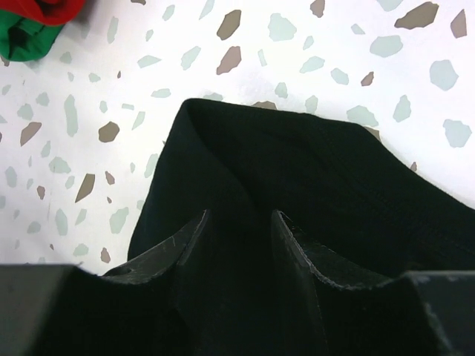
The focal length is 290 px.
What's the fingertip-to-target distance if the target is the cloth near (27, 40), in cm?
22.1
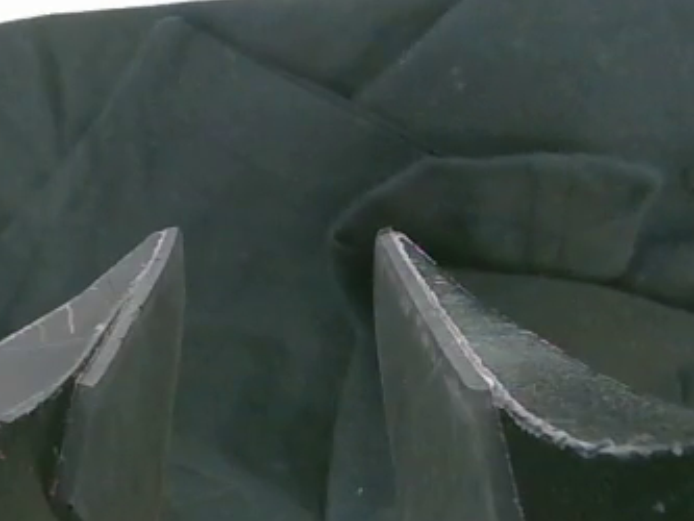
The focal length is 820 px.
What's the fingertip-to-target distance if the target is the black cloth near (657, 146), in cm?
9.4
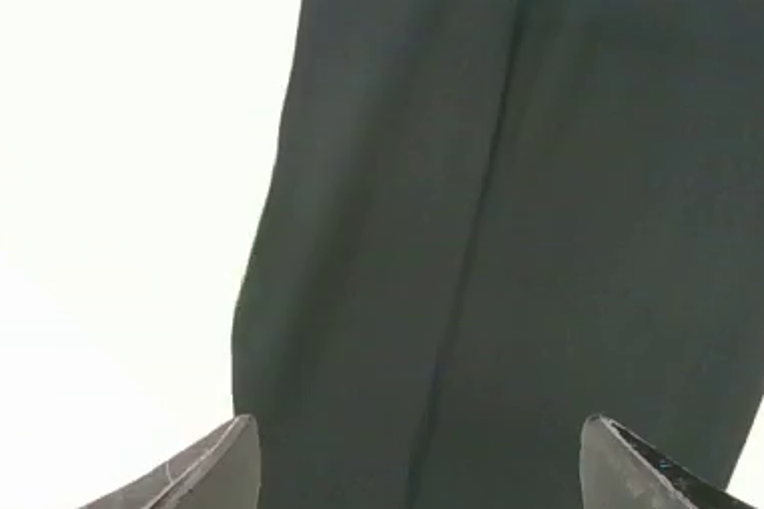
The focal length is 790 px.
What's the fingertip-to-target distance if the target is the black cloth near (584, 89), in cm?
22.7
